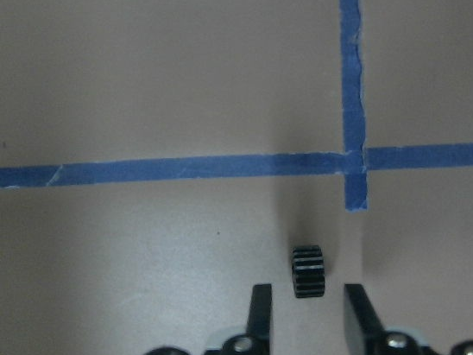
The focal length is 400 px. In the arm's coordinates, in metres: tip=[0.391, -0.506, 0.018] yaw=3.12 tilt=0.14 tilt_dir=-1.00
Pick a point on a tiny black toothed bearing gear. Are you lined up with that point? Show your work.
Tiny black toothed bearing gear: pixel (309, 269)
Where the gripper would land: (307, 300)
Offset right in the image ≈ 0.001 m
Offset up in the image ≈ 0.013 m
Image right, in the arm's axes = (cos(yaw), sin(yaw)) = (cos(3.12), sin(3.12)) = (-1.000, 0.022)
Image up, in the arm's axes = (-sin(yaw), cos(yaw)) = (-0.022, -1.000)
Move = offset right * image right + offset up * image up = 0.001 * (-1.000, 0.022) + 0.013 * (-0.022, -1.000) = (-0.001, -0.013) m
Goal = tip + move = (0.391, -0.506) + (-0.001, -0.013) = (0.390, -0.519) m
Length of the move = sqrt((-0.001)^2 + (-0.013)^2) = 0.013 m
Lined up (within 0.02 m)? 0.013 < 0.02, so yes
